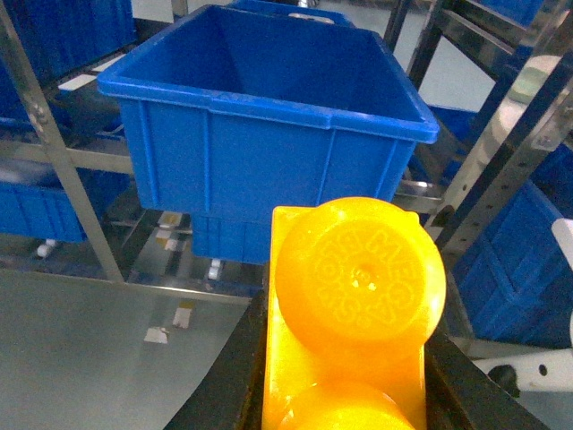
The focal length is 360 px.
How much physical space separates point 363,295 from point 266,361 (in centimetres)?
2.4

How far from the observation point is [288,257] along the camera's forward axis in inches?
2.65

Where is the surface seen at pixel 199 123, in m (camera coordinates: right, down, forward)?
(-0.099, -0.103, 0.377)

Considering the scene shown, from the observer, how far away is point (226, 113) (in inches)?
13.97

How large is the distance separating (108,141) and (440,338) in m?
0.64

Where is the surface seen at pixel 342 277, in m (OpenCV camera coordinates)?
(0.009, 0.010, 0.065)

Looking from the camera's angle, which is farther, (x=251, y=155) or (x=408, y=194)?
(x=408, y=194)

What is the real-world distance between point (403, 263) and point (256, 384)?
3.6cm

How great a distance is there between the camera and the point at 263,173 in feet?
1.37

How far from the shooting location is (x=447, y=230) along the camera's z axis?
2.460 feet

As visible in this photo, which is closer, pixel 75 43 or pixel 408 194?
pixel 408 194

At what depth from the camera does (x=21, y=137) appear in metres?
0.57

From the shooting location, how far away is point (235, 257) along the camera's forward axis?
37.46 inches

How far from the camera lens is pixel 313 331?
0.07 metres

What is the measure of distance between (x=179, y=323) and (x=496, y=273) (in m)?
0.86

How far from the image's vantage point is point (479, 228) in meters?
0.71

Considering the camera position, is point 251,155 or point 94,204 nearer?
point 251,155

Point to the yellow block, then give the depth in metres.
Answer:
[354, 295], 0.065 metres

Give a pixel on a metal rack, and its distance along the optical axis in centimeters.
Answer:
[54,152], 57.6 centimeters
